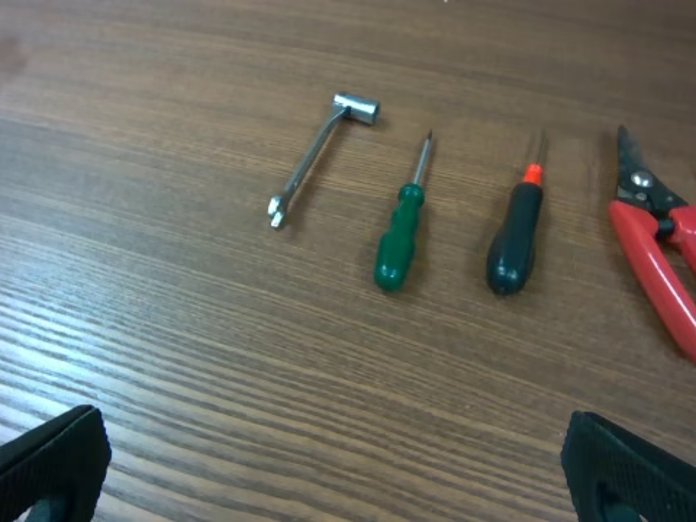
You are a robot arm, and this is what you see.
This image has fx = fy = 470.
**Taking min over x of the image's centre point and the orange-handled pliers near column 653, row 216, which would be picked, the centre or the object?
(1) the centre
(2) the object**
1

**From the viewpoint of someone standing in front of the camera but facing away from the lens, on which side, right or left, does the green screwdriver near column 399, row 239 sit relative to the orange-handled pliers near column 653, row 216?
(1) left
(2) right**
1

